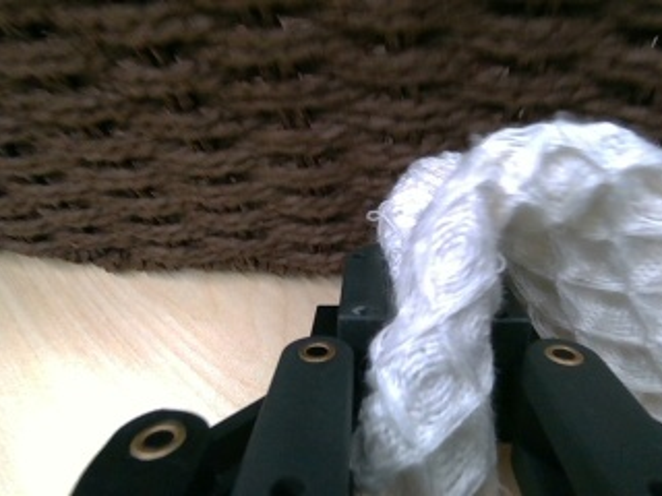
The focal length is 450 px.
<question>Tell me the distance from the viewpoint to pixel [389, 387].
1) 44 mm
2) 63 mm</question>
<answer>2</answer>
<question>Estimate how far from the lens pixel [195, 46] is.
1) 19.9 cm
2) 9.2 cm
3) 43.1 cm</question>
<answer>2</answer>
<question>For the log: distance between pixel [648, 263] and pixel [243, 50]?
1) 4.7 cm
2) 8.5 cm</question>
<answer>2</answer>
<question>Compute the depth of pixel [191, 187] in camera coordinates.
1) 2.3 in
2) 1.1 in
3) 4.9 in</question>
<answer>3</answer>
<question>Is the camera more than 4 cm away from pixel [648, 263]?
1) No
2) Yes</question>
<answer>2</answer>
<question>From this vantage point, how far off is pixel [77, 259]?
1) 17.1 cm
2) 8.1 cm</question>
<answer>1</answer>
